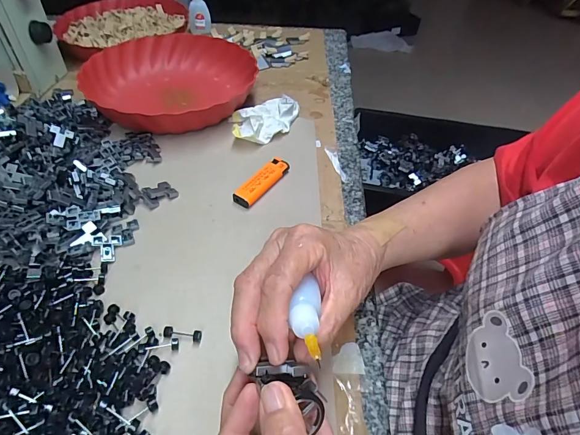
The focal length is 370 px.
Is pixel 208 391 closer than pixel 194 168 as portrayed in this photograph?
Yes

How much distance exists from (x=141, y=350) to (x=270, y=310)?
0.431 ft

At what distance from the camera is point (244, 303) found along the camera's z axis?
0.713 ft

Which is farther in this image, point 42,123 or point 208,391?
point 42,123

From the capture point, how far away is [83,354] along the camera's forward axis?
0.875 ft

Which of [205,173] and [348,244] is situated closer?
[348,244]

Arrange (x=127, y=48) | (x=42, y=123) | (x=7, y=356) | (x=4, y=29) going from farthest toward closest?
1. (x=127, y=48)
2. (x=4, y=29)
3. (x=42, y=123)
4. (x=7, y=356)

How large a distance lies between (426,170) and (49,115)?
681mm

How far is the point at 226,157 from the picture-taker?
46.8 centimetres

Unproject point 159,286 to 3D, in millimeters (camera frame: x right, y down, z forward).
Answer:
(-118, 62, 326)

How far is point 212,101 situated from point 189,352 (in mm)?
410

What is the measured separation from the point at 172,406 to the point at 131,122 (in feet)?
1.12

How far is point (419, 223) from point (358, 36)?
2.42 metres

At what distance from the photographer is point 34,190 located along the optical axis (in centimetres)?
36.6

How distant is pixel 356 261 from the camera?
0.26 meters

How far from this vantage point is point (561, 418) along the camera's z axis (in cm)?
16.8

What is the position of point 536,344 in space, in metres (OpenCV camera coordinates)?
(0.131, 0.068, 0.202)

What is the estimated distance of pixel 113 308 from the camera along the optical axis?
0.30m

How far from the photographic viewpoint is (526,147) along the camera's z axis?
0.33m

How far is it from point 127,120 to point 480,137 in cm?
79.6

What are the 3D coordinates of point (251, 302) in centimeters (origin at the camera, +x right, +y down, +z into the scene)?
(-2.3, 5.1, 21.8)

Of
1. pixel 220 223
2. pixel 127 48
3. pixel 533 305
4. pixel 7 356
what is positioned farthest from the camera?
pixel 127 48

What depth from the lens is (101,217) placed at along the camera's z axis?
14.36 inches
